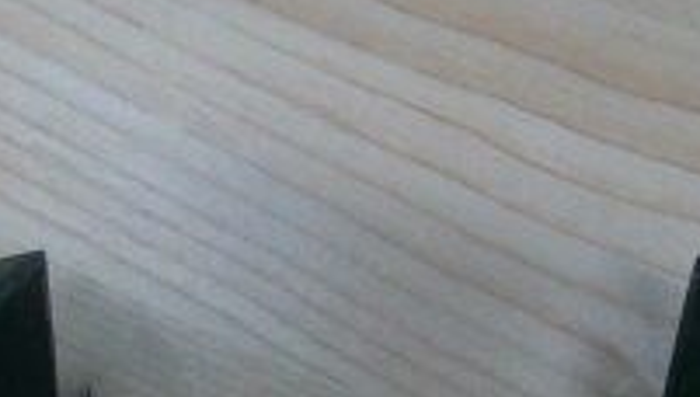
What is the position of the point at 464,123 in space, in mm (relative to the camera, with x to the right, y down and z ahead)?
(19, -12, 129)

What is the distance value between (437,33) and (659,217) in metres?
0.05

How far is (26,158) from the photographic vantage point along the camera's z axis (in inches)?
4.70

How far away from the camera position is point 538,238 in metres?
0.12

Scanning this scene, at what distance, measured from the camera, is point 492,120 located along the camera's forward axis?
5.12 inches

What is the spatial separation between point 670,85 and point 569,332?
0.168 feet

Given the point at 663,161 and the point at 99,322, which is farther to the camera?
the point at 663,161

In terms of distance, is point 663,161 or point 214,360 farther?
point 663,161

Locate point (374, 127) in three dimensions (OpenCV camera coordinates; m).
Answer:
(0.004, -0.012, 0.127)

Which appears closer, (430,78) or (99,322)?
(99,322)

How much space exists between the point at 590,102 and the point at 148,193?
0.07 meters

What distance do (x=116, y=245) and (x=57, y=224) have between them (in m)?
0.01

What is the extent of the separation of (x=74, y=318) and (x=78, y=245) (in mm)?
12

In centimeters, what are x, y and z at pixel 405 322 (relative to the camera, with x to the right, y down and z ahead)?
(0.8, 1.8, 11.0)

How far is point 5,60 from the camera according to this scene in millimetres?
129

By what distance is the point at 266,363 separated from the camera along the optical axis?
10.5 cm

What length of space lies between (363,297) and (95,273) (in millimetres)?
40

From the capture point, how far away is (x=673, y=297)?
117 millimetres

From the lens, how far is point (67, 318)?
0.350ft

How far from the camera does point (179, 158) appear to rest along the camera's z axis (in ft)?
0.40

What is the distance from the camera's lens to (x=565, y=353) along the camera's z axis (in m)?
0.11
